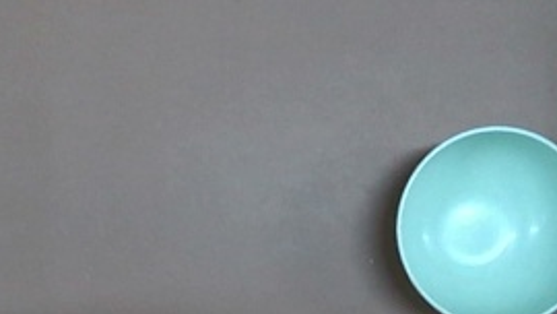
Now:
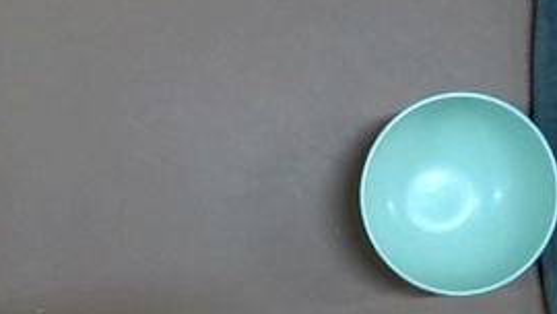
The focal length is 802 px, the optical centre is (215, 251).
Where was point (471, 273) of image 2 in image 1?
[505, 307]
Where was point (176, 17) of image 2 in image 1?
[216, 45]
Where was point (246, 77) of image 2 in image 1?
[284, 106]
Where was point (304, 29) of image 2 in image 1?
[342, 61]
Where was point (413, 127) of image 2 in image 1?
[450, 159]
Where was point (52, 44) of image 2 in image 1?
[93, 69]
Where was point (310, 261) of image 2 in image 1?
[343, 290]
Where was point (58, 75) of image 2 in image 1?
[98, 100]
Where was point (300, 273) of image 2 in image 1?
[333, 303]
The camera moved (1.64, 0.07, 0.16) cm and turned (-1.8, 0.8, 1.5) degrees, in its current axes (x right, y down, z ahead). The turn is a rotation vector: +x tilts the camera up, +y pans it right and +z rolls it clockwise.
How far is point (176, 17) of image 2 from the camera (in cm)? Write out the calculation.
Same point in image 1: (216, 45)
Lens distortion: small
Corrected for the turn = (216, 45) rotated by (1.8, -0.8, -1.5) degrees = (199, 18)
Parallax in x = 199 - 176 = 23 px
Pixels from centre = 199 - 215 = -16 px
Depth = (focal length * move right - pixels from centre * move ahead) / parallax = (802 * 1.64 - (-16) * 0.16) / 23 = (1315.28 - (-2.56)) / 23 = 1317.84 / 23 = 57.3 cm
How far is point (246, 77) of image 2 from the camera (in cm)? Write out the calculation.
Same point in image 1: (284, 106)
Lens distortion: small
Corrected for the turn = (284, 106) rotated by (1.8, -0.8, -1.5) degrees = (269, 78)
Parallax in x = 269 - 246 = 23 px
Pixels from centre = 269 - 215 = 54 px
Depth = (focal length * move right - pixels from centre * move ahead) / parallax = (802 * 1.64 - 54 * 0.16) / 23 = (1315.28 - 8.64) / 23 = 1306.64 / 23 = 56.8 cm
